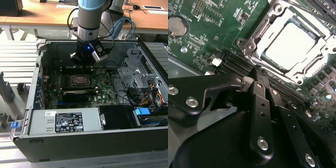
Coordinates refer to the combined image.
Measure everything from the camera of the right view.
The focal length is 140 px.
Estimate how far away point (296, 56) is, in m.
0.158
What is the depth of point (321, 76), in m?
0.179
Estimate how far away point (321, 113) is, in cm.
21.9
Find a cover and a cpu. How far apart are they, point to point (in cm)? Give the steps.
Cover: pixel (275, 31), depth ≈ 14.5 cm
Cpu: pixel (291, 43), depth ≈ 15.0 cm
Difference across the image ≈ 2.1 cm
Depth difference = 15.0 - 14.5 = 0.5 cm
Straight-line distance = √(difference across the image² + depth difference²) = √(2.1² + 0.5²) = 2.2 cm
